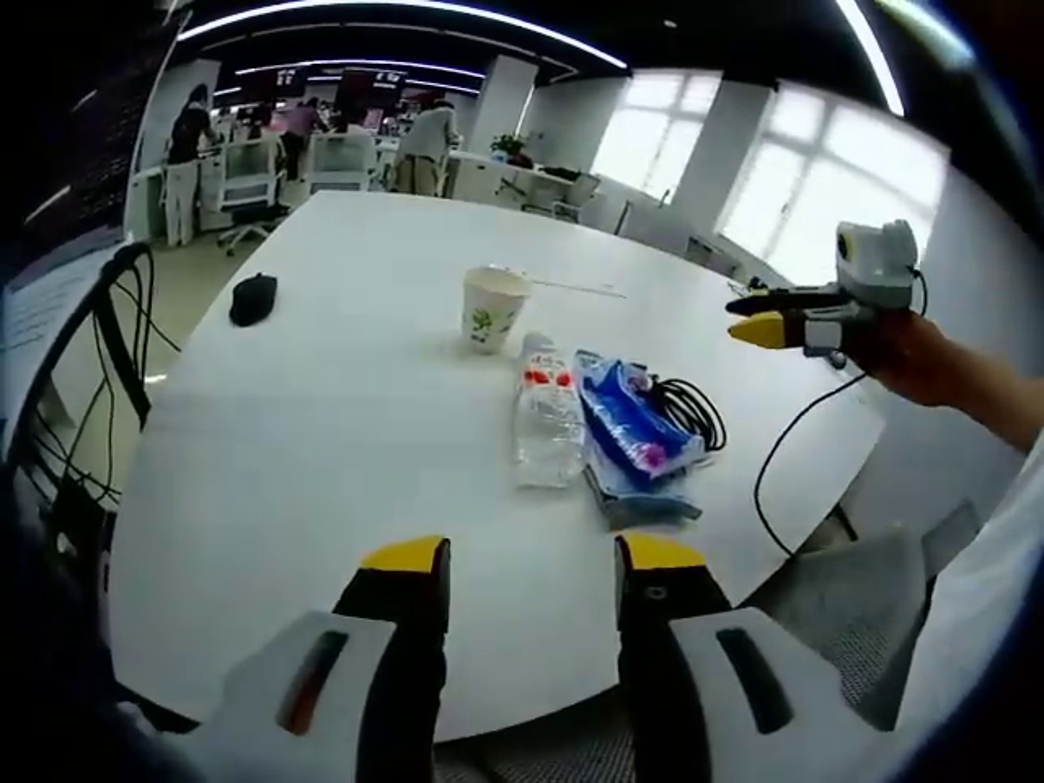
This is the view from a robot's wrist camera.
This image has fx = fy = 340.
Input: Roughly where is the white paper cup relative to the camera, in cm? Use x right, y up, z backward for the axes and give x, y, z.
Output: -3.7, 9.4, -33.5
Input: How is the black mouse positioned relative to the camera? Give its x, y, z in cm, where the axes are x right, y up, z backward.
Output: -32.9, 10.9, -29.4
